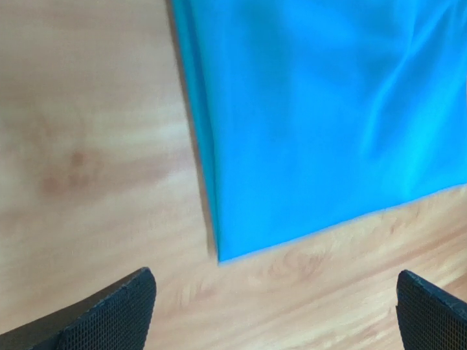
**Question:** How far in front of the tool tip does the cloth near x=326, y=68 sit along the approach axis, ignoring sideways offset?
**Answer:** 15.0 cm.

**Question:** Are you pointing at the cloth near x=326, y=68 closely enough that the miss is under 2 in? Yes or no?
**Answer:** Yes.

